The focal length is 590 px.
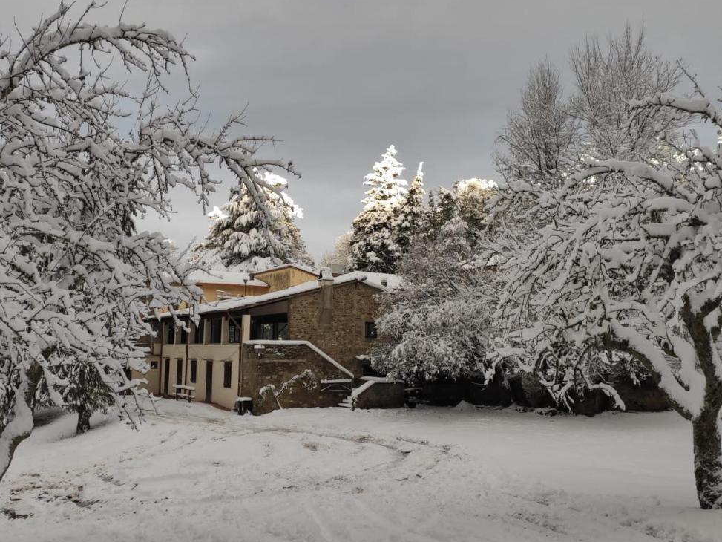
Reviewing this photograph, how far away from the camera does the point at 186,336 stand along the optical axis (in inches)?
1402

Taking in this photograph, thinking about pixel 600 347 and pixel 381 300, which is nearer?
pixel 600 347

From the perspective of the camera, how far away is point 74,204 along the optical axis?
6.44 meters

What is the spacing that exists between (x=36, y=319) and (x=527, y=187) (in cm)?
682

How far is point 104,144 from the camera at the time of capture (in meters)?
5.94

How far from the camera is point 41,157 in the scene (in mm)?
5888

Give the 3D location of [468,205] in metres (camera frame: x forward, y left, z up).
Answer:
(41.05, -7.48, 4.56)

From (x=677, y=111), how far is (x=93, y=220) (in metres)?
7.40

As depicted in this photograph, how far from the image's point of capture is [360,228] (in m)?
49.0

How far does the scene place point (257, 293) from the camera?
134 ft

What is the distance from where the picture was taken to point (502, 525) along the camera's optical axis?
27.8 ft

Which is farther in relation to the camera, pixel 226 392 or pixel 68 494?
pixel 226 392

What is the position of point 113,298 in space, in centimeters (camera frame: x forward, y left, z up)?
(609, 259, -29)

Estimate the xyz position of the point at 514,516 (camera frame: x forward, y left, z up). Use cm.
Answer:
(903, -236, -378)

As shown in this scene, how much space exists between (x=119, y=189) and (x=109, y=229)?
48cm

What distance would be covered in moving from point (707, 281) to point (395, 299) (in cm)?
1968

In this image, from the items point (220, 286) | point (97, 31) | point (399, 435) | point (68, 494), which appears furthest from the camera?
point (220, 286)

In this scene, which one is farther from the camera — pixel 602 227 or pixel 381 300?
pixel 381 300

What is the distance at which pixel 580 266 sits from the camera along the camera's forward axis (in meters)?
7.99

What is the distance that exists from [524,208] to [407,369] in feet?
45.7

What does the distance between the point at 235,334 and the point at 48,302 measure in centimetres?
2838

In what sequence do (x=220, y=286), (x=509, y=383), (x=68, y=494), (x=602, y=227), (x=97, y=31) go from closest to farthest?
(x=97, y=31) → (x=602, y=227) → (x=68, y=494) → (x=509, y=383) → (x=220, y=286)

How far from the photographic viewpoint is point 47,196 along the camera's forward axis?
6245mm
